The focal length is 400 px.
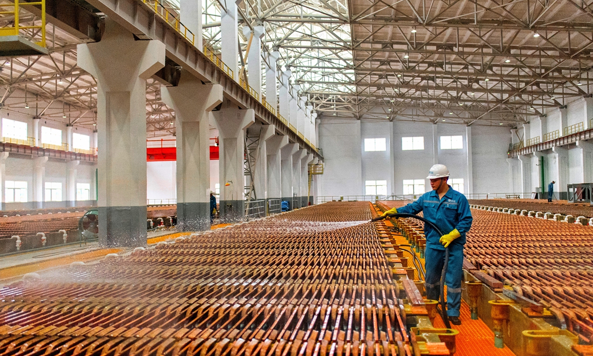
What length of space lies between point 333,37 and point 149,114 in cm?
1716

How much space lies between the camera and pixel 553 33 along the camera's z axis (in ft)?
74.7

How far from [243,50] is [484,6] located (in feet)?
45.6

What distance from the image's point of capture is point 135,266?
5.14m

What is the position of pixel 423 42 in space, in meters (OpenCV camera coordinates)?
(7.57, -8.11, 24.22)

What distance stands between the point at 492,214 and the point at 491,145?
30789mm

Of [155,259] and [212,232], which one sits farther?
[212,232]

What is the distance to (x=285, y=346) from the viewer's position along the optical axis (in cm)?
244

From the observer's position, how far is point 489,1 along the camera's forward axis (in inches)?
774

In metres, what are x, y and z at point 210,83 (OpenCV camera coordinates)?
(-3.14, -3.43, 14.77)

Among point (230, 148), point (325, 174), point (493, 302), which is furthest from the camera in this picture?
point (325, 174)

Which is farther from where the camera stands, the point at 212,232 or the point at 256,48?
the point at 256,48

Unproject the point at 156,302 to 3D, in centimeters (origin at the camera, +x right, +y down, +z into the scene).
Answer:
(-117, 103, 336)

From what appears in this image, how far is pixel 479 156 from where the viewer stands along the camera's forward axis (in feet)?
139

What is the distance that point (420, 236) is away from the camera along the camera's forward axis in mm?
8655

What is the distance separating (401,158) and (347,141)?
237 inches

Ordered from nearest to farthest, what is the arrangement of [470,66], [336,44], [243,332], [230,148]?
[243,332], [230,148], [336,44], [470,66]

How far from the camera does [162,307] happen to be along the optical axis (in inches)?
126

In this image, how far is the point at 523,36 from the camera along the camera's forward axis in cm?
2300

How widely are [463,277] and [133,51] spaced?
969 cm

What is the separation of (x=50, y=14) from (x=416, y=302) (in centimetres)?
991

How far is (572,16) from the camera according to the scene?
690 inches

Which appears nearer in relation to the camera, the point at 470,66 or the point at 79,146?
the point at 470,66
